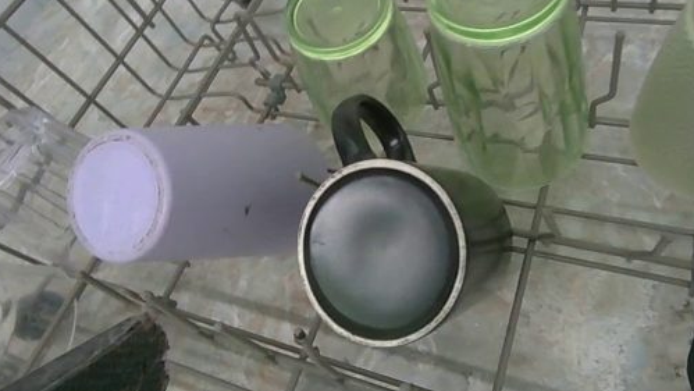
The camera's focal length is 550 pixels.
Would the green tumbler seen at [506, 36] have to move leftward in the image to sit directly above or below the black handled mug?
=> yes
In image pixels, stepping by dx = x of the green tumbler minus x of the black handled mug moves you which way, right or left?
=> right
